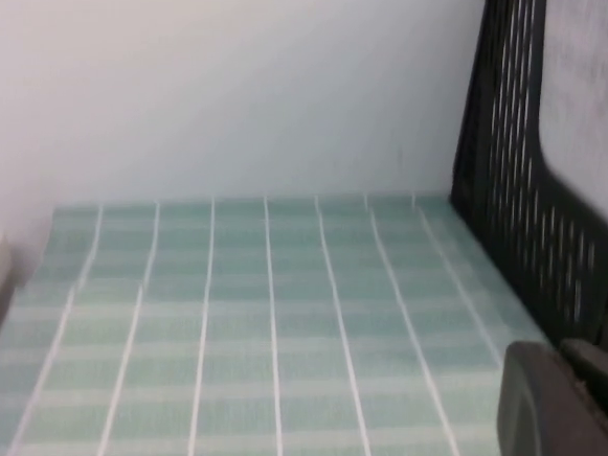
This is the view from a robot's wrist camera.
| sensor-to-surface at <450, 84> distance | 0.59 m |
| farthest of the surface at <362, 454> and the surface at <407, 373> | the surface at <407, 373> |
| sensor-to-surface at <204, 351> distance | 0.43 m |
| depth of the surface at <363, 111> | 0.60 m |
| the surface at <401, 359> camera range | 0.43 m |
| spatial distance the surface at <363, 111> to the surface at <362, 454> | 0.34 m |
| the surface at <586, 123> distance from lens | 0.40 m |
